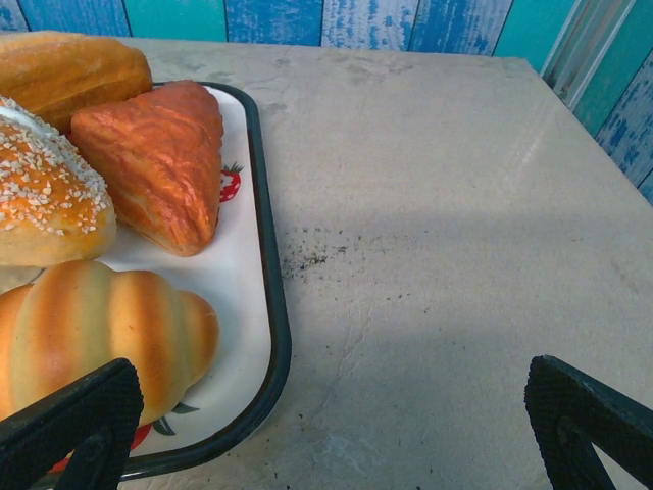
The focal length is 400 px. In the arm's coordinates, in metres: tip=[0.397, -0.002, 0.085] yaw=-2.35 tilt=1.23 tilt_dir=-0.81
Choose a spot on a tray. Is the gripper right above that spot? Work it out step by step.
Tray: at (255, 306)
Spot straight below the gripper: (313, 464)
Gap right in the image ≈ -0.031 m
Gap up in the image ≈ 0.064 m
Image right, in the arm's axes = (cos(yaw), sin(yaw)) = (cos(-2.35), sin(-2.35)) = (-0.703, -0.711)
Image up, in the arm's axes = (-sin(yaw), cos(yaw)) = (0.711, -0.703)
Move = gap right × image right + gap up × image up = -0.031 × (-0.703, -0.711) + 0.064 × (0.711, -0.703) = (0.067, -0.023) m
Goal = tip + move = (0.397, -0.002) + (0.067, -0.023) = (0.464, -0.025) m
Distance to move = √(0.067² + (-0.023)²) = 0.071 m
Lined up (within 0.02 m)? 0.071 ≥ 0.02, so no
